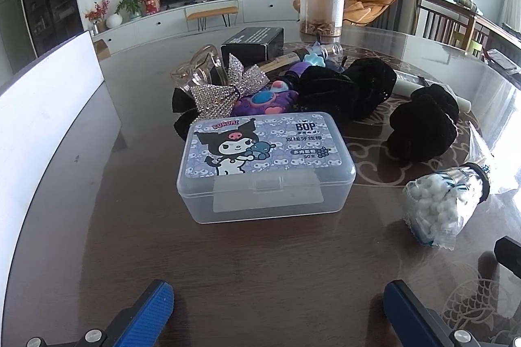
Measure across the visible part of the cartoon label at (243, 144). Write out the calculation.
Real size ≈ 7.1 cm
Edges: (188, 149), (332, 137)
Apparent size = √((332 - 188)² + (149 - 137)²) = 144 px
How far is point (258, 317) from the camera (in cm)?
10.2
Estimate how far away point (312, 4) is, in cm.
34.9
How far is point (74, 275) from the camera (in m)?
0.108
